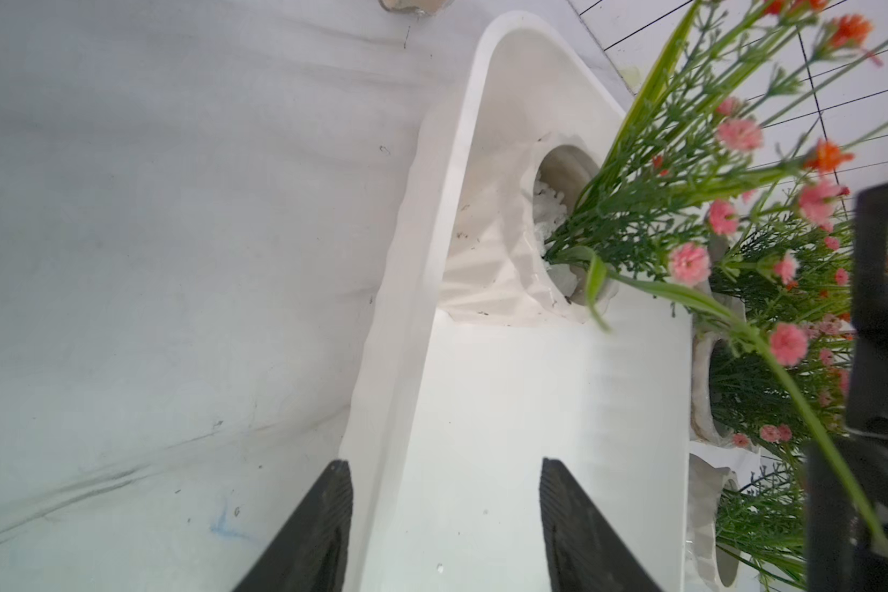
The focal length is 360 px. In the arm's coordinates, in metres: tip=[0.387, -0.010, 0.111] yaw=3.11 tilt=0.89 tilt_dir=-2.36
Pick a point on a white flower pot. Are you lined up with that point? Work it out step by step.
White flower pot: pixel (712, 568)
Where the gripper would land if lowered vertically: (392, 452)
Offset right in the image ≈ 0.261 m
Offset up in the image ≈ -0.124 m
Image right, in the arm's axes = (cos(yaw), sin(yaw)) = (cos(3.11), sin(3.11)) = (-1.000, 0.032)
Image up, in the arm's axes = (-sin(yaw), cos(yaw)) = (-0.032, -1.000)
Move = offset right × image right + offset up × image up = 0.261 × (-1.000, 0.032) + (-0.124) × (-0.032, -1.000) = (-0.257, 0.132) m
Target = tip + move = (0.387, -0.010) + (-0.257, 0.132) = (0.130, 0.122) m
Length of the move = √((-0.257)² + 0.132²) = 0.289 m
Lined up (within 0.02 m)? 0.289 ≥ 0.02, so no
